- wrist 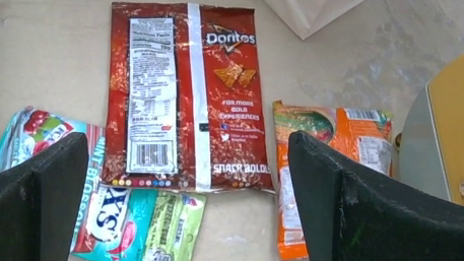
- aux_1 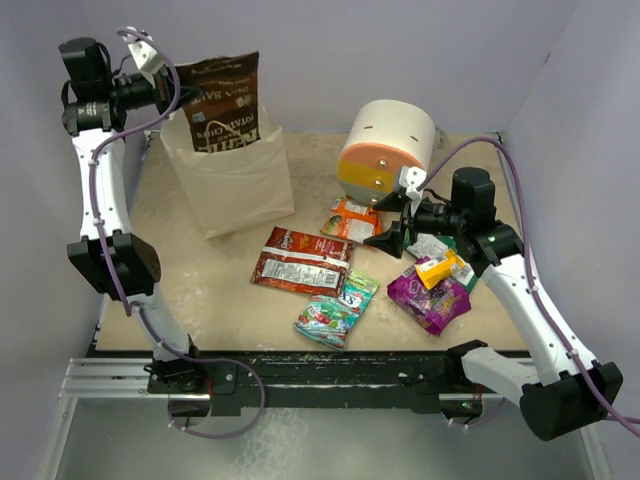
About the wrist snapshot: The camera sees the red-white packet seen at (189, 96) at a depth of 438 mm.
